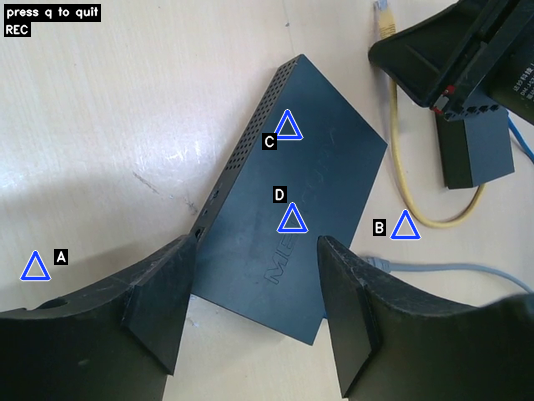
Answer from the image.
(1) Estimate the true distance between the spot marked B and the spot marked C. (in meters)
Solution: A straight line from the spot marked B to the spot marked C would be 0.170 meters long.
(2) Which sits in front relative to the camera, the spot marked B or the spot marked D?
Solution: In the comparison between the spot marked B and the spot marked D, the closer to the camera is the spot marked D.
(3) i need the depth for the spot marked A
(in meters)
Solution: From where the picture was taken, the spot marked A is about 0.145 meters away.
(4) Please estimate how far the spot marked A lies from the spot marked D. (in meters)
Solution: Between the spot marked A and the spot marked D, the distance is 0.131 meters.
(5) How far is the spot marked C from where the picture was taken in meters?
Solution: The picture puts the spot marked C at a depth of 0.195 meters.
